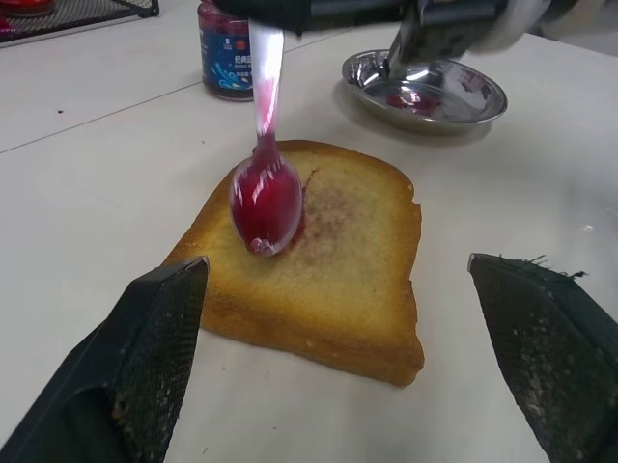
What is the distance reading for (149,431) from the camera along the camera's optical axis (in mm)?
63

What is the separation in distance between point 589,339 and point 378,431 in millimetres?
102

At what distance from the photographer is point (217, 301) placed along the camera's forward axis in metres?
0.151

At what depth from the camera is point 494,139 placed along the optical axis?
0.317m

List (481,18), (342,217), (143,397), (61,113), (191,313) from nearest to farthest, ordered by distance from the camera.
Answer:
(143,397) < (191,313) < (481,18) < (342,217) < (61,113)

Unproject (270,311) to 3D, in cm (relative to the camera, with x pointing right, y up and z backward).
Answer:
(-1.5, -3.0, -14.8)

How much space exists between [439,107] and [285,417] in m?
0.296

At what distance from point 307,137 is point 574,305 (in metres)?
0.240

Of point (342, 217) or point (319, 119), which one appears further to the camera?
point (319, 119)

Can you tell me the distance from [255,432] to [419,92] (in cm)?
32.2

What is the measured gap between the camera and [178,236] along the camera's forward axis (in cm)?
20.3

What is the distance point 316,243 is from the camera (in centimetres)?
17.8

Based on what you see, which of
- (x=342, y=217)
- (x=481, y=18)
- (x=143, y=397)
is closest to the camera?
(x=143, y=397)

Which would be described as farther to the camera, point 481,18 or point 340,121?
point 340,121

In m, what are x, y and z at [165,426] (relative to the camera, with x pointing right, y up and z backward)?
(-0.026, -0.036, -0.070)

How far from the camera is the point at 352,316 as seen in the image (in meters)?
0.148

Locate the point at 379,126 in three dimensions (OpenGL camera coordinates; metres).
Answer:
(0.057, 0.086, -0.310)

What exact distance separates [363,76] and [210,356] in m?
0.289

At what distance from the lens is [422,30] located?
0.137 metres

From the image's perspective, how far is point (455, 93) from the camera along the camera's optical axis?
35.1 centimetres

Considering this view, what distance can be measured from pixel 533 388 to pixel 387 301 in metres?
0.083

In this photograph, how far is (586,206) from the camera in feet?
0.857

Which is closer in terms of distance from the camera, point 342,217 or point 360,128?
point 342,217
